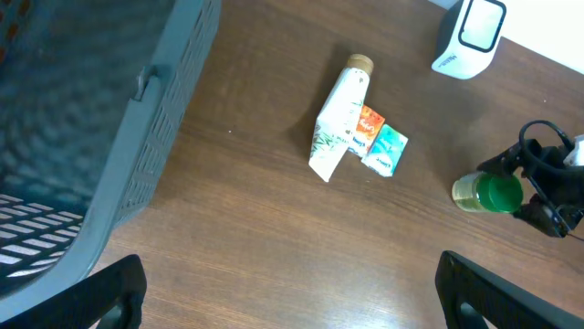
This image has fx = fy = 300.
Q: How far should the end effector advance along its axis to be level with the teal packet? Tell me briefly.
A: 37.3 centimetres.
Q: Lateral offset direction of the teal packet relative to the TCP: left or right? Tell me briefly.
A: right
